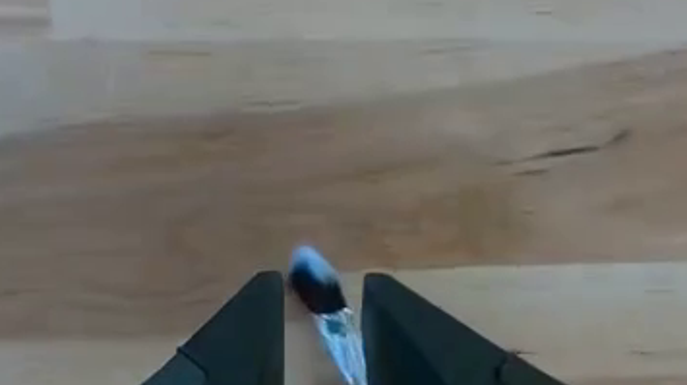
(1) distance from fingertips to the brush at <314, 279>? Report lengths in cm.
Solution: 1.1cm
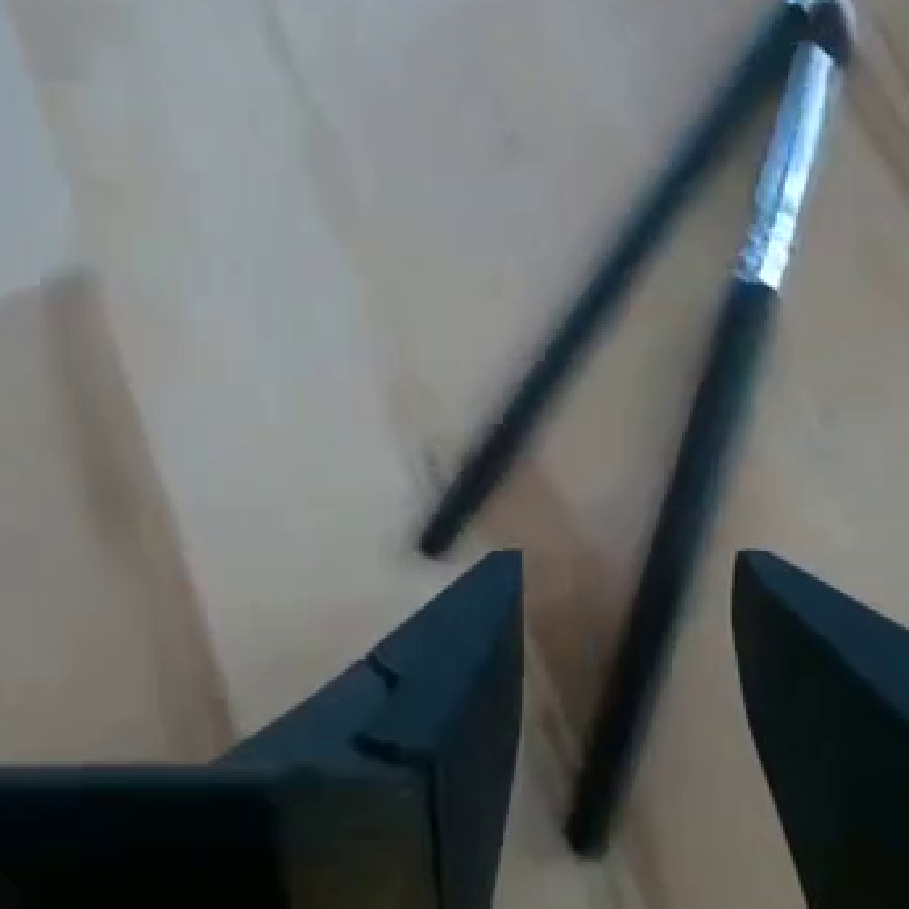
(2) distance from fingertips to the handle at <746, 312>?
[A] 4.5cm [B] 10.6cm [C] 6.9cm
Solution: [A]
